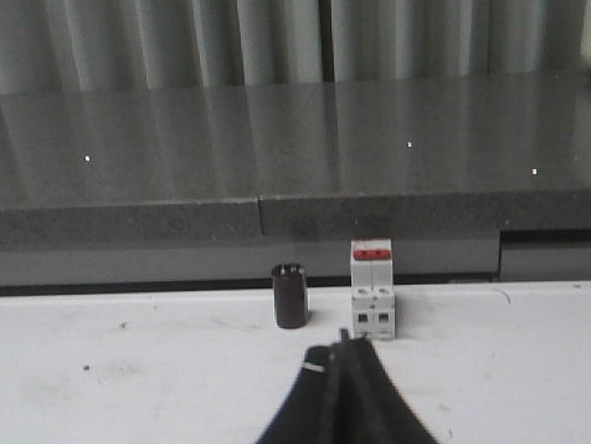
**How far back from the lens is the spot at pixel column 101, row 60? A rough figure will do. Write numbers in words.**
One thousand one hundred ninety-nine millimetres.

**How far do you reckon the spot at pixel column 101, row 60 is from the spot at pixel column 168, row 32? A rough figure will do. Write numbers in words.**
One hundred forty-five millimetres.

**The spot at pixel column 563, row 70 from the spot at pixel column 251, row 202, distance? A rough figure will do. Write numbers in words.**
Seven hundred eighty-eight millimetres.

**Estimate depth: the spot at pixel column 504, row 27. A rough figure will do. Write numbers in words.**
One thousand one hundred thirteen millimetres.

**quick check: the spot at pixel column 533, row 337 or the spot at pixel column 358, row 37 closer to cam?**
The spot at pixel column 533, row 337.

**What is the distance between the camera and the spot at pixel column 563, row 70? A rough figure will do. Write numbers in words.**
One thousand ninety-five millimetres.

**How far back from the lens is the spot at pixel column 251, row 202? A rough figure will do. Write numbers in words.**
Five hundred sixty-nine millimetres.

**From where this photo was taken, how far away is the spot at pixel column 168, row 32? A rough figure will do. Write numbers in words.**
One thousand one hundred sixty-one millimetres.

